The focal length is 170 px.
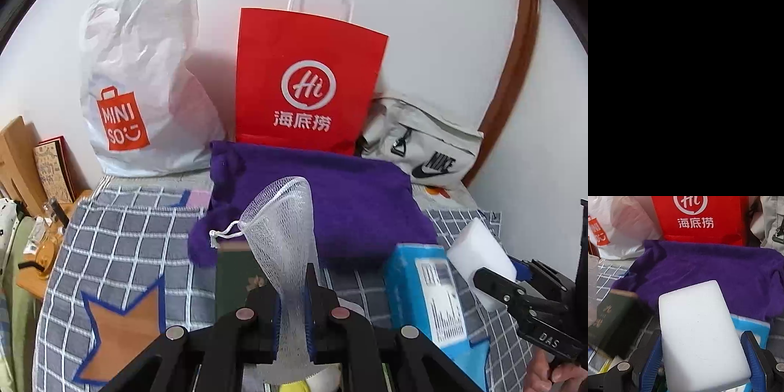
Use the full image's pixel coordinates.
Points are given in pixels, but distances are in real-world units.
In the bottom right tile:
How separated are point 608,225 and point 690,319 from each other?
1.318 ft

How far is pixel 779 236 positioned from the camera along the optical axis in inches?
12.60

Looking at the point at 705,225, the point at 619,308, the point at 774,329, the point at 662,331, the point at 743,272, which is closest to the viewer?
the point at 662,331

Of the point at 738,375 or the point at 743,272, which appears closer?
the point at 738,375

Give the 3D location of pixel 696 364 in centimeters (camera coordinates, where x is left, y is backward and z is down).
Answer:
(-0.6, -9.7, 4.2)

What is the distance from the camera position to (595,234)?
1.451 ft

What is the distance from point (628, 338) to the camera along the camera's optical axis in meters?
0.28

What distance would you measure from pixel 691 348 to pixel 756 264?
312 millimetres

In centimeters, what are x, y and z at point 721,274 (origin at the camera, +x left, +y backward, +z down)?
(-7.8, -37.1, -4.4)

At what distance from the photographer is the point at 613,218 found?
0.38 metres

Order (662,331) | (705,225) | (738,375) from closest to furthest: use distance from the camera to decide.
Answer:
1. (738,375)
2. (662,331)
3. (705,225)

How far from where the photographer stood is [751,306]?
0.29m

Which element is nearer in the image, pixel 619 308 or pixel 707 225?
pixel 619 308

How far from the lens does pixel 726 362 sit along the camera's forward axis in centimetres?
9.3

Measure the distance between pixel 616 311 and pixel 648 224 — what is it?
0.969ft

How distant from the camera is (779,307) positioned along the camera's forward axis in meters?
0.24

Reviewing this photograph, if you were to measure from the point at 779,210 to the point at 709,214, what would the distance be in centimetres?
15.9

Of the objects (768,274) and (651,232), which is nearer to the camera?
(768,274)

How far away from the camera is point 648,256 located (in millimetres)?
443

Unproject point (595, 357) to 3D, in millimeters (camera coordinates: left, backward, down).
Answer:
(182, -288, 125)

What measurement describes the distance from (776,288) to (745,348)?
21.9 centimetres

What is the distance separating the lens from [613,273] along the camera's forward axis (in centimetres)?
47.6
